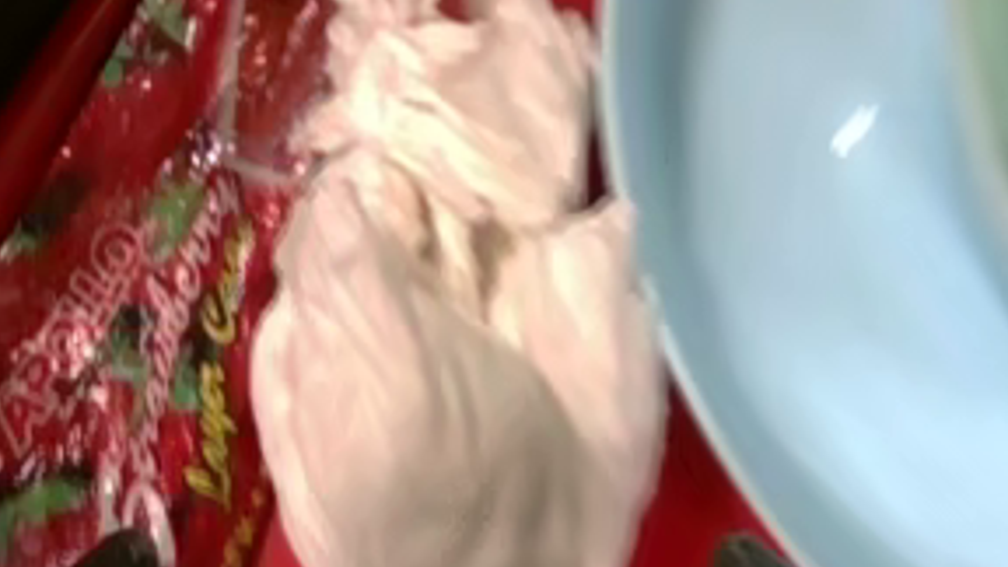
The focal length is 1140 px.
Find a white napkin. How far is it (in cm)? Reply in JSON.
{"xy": [460, 397], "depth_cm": 11.7}
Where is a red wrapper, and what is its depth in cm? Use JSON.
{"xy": [71, 435], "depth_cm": 15.2}
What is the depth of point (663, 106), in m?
0.147
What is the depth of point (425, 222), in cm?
12.9
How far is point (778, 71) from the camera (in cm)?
15.1
